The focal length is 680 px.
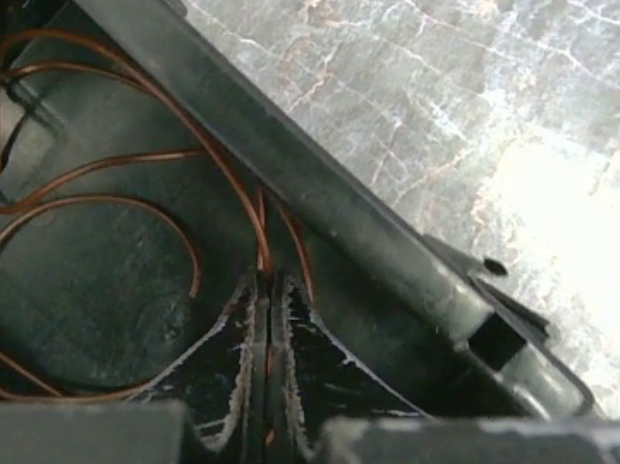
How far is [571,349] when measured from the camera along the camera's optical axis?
0.594ft

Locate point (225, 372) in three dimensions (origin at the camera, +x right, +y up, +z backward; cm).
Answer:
(-1.1, -1.9, -9.1)

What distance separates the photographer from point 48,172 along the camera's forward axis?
6.93 inches

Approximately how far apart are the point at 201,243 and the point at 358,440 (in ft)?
0.485

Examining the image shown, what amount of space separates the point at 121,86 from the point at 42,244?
0.048 metres

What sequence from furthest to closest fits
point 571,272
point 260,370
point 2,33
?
point 571,272, point 2,33, point 260,370

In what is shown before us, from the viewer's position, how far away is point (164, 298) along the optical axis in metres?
0.180

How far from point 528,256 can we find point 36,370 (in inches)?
5.32

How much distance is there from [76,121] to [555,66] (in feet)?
0.412

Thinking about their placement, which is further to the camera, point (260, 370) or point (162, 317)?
point (162, 317)

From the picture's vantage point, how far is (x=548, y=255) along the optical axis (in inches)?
7.04

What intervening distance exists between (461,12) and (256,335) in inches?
4.31

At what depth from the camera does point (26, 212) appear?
0.177m

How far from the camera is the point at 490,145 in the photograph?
0.577 ft

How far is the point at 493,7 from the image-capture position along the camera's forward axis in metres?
0.172

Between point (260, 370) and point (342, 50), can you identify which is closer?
point (260, 370)

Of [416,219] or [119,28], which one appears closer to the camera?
[119,28]

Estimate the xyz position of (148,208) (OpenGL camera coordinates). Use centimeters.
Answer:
(-4.3, 0.6, -17.7)

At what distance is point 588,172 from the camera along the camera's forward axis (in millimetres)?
176

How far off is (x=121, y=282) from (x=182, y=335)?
0.022 meters

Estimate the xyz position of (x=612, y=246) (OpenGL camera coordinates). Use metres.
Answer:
(0.078, -0.004, -0.178)

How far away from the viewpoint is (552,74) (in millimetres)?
174

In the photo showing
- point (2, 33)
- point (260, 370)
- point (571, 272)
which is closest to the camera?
point (260, 370)
